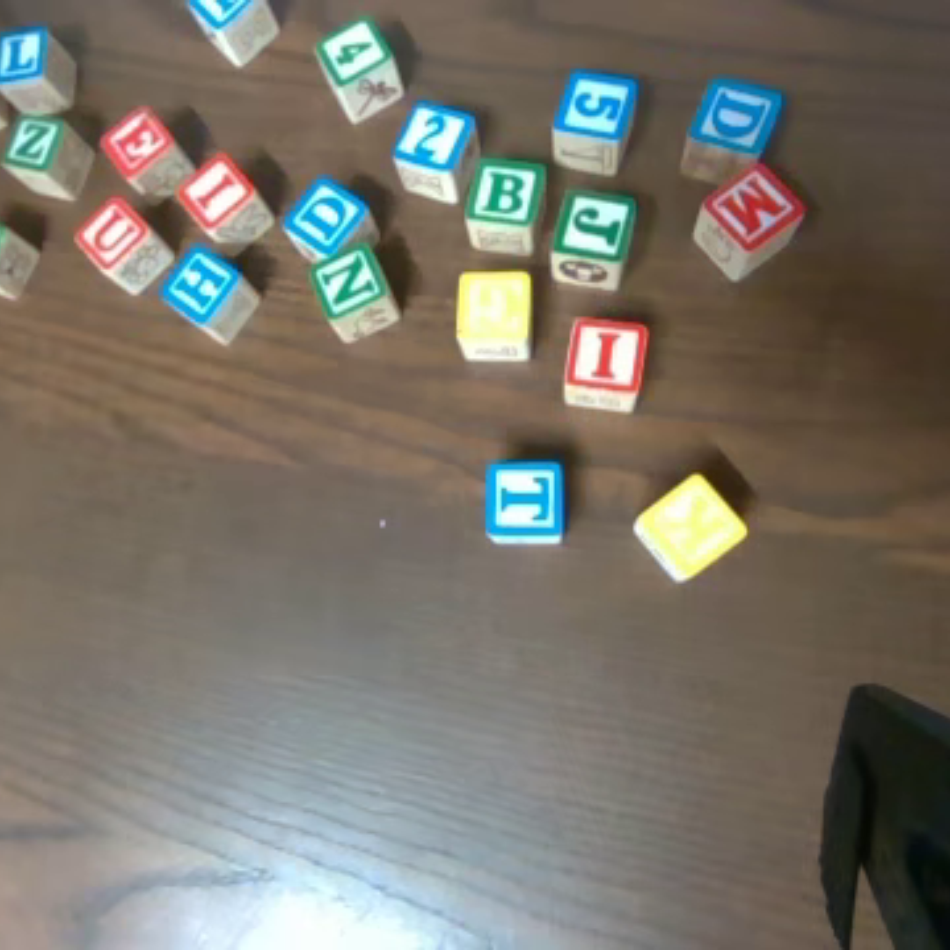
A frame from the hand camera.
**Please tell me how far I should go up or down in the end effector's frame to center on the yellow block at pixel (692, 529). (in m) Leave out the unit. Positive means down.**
0.085

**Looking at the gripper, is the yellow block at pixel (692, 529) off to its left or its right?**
right

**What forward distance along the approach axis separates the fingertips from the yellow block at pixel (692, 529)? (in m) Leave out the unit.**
0.218

